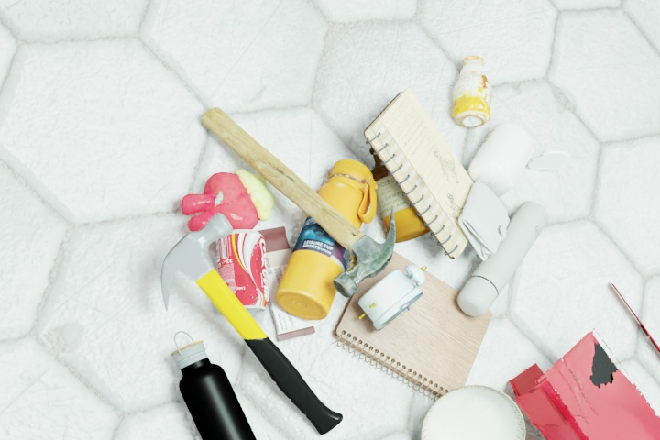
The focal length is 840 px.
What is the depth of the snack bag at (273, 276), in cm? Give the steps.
Edges: (264, 229), (296, 337)
Actual size: about 15.6 cm
Apparent size = sqrt((296 - 264)^2 + (337 - 229)^2) = 113 px
Depth = focal length * actual size / apparent size = 840 * 15.6 / 113 = 116.0 cm
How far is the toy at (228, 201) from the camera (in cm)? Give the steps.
Edges: (180, 204), (273, 198)
Actual size: about 12.6 cm
Apparent size = sqrt((273 - 180)^2 + (204 - 198)^2) = 93 px
Depth = focal length * actual size / apparent size = 840 * 12.6 / 93 = 113.8 cm
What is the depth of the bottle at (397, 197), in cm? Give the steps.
Edges: (373, 154), (427, 233)
Actual size: about 14.2 cm
Apparent size = sqrt((427 - 373)^2 + (233 - 154)^2) = 96 px
Depth = focal length * actual size / apparent size = 840 * 14.2 / 96 = 124.2 cm
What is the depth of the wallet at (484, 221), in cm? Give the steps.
Edges: (475, 182), (485, 259)
Actual size: about 11.8 cm
Apparent size = sqrt((485 - 475)^2 + (259 - 182)^2) = 78 px
Depth = focal length * actual size / apparent size = 840 * 11.8 / 78 = 127.1 cm
